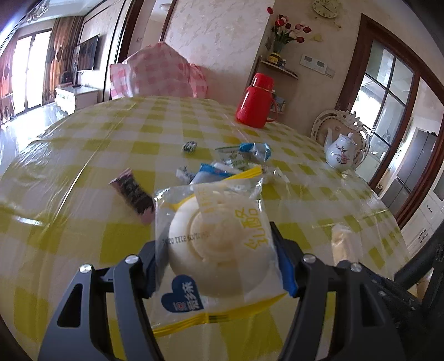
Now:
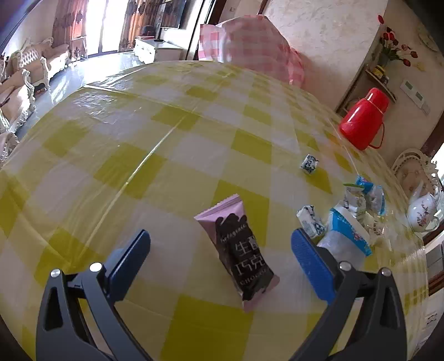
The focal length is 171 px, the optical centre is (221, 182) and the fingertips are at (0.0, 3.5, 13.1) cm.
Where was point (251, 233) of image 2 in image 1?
[134, 180]
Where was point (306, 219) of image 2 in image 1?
[180, 174]
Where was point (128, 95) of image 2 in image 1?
[64, 139]
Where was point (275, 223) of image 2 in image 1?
[159, 182]
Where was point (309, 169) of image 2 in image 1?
[187, 149]
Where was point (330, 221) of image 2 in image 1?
[199, 170]
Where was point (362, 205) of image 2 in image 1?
[238, 157]
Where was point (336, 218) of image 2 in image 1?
[202, 167]
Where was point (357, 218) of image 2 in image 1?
[235, 167]
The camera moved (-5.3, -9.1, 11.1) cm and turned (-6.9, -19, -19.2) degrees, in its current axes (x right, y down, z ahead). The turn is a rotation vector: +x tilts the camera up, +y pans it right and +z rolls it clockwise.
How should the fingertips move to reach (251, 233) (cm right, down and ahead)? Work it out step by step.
Same point in image 1: (134, 180)
Lens distortion: small
Without the rotation = (134, 180) rotated by (6.9, 19, 19.2) degrees = (204, 143)
Disparity in y = 143 − 233 = -90 px
Pixels from centre = 143 − 182 = -39 px
Depth = (focal length × move down − pixels from centre × move ahead) ÷ disparity = (171 × (-9.1) − (-39) × 11.1) ÷ (-90) = (-1556.1 − (-432.9)) ÷ (-90) = -1123.2 ÷ (-90) = 12.5 cm
Right of the camera ≈ 2.3 cm
Down from the camera ≈ 3.9 cm
Offset = (right, down, depth) − fingertips = (2.3, 3.9, 12.5) − (0.0, 3.5, 13.1) = (2.3, 0.4, -0.6) cm
Would closing now pinch that exact spot? maybe
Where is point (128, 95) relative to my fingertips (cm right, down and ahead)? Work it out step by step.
Same point in image 1: (64, 139)
Lens distortion: too large to triangulate
Estimated depth ≈ 23.5 cm
Right of the camera ≈ -16.0 cm
Down from the camera ≈ -14.9 cm
Offset = (right, down, depth) − fingertips = (-16.0, -14.9, 23.5) − (0.0, 3.5, 13.1) = (-16.0, -18.4, 10.4) cm
Would closing now pinch that exact spot? no
